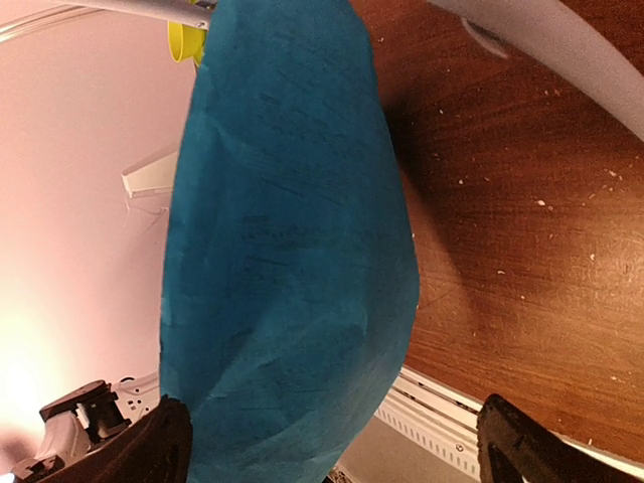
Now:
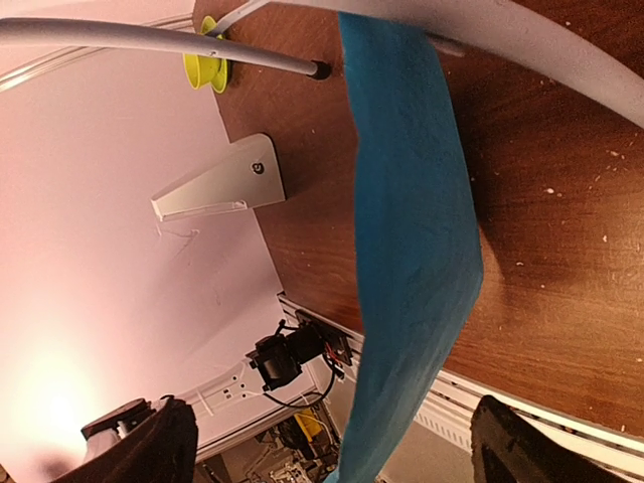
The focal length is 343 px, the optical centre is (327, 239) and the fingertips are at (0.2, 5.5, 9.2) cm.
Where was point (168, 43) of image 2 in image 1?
[155, 9]
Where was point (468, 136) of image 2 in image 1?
[461, 137]
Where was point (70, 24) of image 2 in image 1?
out of view
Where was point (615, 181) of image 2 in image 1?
[609, 201]
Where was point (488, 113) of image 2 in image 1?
[485, 117]
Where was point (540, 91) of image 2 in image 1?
[544, 101]
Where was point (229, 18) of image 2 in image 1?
out of view
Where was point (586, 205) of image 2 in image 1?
[576, 221]
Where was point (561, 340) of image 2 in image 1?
[536, 352]
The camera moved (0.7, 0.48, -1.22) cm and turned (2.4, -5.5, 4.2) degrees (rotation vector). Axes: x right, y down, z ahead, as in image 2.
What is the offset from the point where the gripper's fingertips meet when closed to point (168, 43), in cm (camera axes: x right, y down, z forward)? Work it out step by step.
Match in image 1: (155, 9)
Lens distortion: too large to triangulate
Depth ≈ 15.7 cm
Right of the camera ≈ -9.0 cm
Down from the camera ≈ -11.0 cm
Offset = (right, down, depth) − fingertips = (-9.0, -11.0, 15.7) − (0.2, 5.5, 9.2) = (-9.2, -16.5, 6.5) cm
Between the fingers? no
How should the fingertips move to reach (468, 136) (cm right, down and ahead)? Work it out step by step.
Match in image 1: (461, 137)
Lens distortion: too large to triangulate
Depth ≈ 21.5 cm
Right of the camera ≈ 9.7 cm
Down from the camera ≈ -7.1 cm
Offset = (right, down, depth) − fingertips = (9.7, -7.1, 21.5) − (0.2, 5.5, 9.2) = (9.5, -12.6, 12.3) cm
Between the fingers? no
